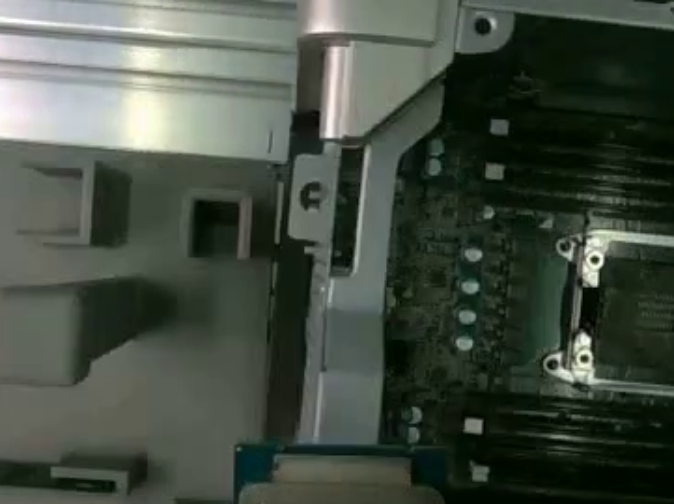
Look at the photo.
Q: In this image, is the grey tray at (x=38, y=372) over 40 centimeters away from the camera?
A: nope
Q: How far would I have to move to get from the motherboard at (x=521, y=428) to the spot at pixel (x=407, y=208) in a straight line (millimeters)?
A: It's about 118 millimeters.
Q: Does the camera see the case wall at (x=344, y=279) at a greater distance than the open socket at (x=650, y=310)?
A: nope
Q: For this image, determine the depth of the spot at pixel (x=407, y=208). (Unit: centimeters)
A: 35.3 centimeters, roughly.
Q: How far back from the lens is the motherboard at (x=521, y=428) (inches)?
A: Close to 13.9 inches.
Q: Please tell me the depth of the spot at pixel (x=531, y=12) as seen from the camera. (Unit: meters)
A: About 0.203 meters.
